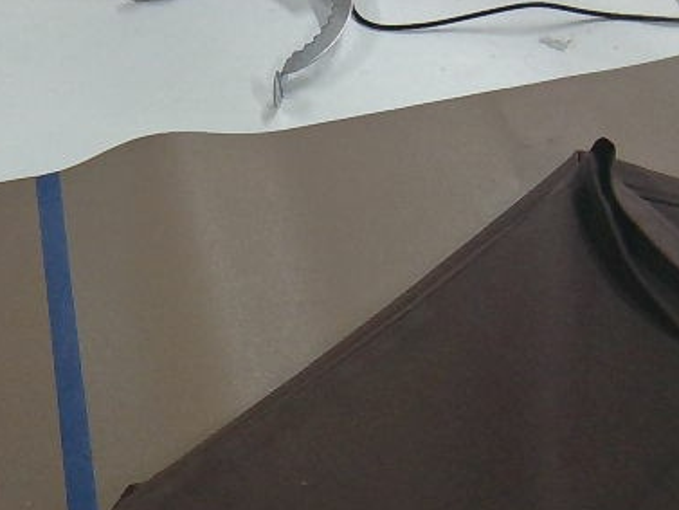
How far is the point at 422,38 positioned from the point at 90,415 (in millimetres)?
362

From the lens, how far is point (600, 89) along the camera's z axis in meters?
0.39

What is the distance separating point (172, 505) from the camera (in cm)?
26.9

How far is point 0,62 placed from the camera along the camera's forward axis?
21.12 inches

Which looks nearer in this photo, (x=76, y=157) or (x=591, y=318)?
(x=591, y=318)

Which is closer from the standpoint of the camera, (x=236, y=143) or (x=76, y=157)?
(x=236, y=143)

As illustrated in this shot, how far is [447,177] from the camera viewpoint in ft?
1.18

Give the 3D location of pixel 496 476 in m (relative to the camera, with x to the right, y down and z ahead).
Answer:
(0.054, 0.076, 0.287)

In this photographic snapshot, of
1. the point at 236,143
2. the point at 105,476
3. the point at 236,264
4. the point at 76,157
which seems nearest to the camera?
the point at 105,476

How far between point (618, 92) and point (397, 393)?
0.604 feet

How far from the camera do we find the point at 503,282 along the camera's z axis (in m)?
0.33

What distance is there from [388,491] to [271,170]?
0.479 feet

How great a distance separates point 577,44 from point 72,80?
326 millimetres

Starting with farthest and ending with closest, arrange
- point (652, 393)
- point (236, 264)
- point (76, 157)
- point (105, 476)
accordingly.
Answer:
point (76, 157)
point (236, 264)
point (652, 393)
point (105, 476)

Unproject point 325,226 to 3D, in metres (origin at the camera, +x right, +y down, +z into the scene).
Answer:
(-0.006, -0.012, 0.343)

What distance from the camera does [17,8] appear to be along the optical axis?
0.56 metres

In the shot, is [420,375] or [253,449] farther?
[420,375]

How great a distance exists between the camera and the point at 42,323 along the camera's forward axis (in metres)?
0.31

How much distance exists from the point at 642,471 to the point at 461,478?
0.205 ft

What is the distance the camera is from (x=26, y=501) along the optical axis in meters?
0.28

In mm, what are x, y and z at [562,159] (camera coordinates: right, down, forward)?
(96, -41, 367)

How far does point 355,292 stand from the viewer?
32.7cm

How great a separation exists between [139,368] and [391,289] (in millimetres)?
101
